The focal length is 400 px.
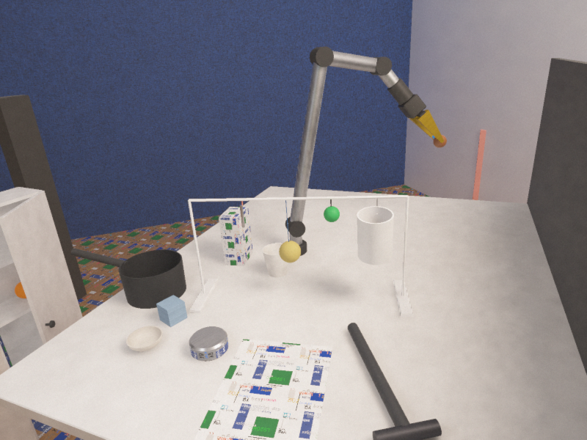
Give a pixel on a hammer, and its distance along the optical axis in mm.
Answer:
(390, 400), 723 mm

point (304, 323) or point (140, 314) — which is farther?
point (140, 314)

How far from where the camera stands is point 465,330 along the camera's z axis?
927mm

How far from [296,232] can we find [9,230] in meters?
0.950

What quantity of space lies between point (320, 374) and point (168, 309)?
0.408 m

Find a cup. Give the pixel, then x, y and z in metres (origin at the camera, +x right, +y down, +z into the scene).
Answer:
[274,260], at (-0.054, 0.118, 1.169)

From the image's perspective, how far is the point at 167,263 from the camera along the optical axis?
121.7 cm

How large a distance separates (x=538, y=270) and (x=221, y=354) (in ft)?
2.973

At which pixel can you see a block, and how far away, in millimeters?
[172,311], 995 millimeters

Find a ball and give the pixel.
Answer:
(290, 251)

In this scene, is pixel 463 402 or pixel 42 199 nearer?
pixel 463 402

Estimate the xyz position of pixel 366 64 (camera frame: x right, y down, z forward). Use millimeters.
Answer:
(219, -467, 1209)

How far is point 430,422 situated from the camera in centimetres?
67.3

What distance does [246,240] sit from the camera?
1.291 m

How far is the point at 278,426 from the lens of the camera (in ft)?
2.346

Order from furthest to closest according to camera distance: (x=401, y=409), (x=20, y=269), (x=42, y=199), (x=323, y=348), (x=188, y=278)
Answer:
(x=42, y=199)
(x=20, y=269)
(x=188, y=278)
(x=323, y=348)
(x=401, y=409)

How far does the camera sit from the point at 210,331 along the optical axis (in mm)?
923

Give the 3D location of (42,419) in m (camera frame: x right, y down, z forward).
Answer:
(-0.486, 0.385, 0.781)

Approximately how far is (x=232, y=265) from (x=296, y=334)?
0.412m

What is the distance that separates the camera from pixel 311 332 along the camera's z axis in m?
0.952

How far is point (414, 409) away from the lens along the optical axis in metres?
0.732
